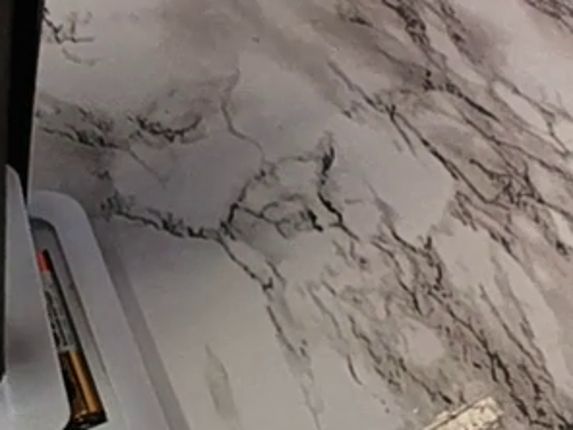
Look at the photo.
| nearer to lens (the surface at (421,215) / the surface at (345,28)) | the surface at (421,215) |
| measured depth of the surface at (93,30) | 217 mm |
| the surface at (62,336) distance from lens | 142 mm |
